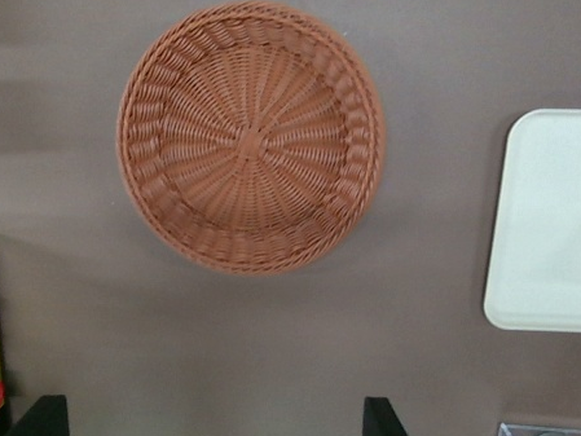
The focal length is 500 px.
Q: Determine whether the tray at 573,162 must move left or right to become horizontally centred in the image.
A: left
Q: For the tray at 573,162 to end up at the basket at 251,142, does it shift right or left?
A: left
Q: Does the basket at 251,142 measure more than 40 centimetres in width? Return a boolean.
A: false
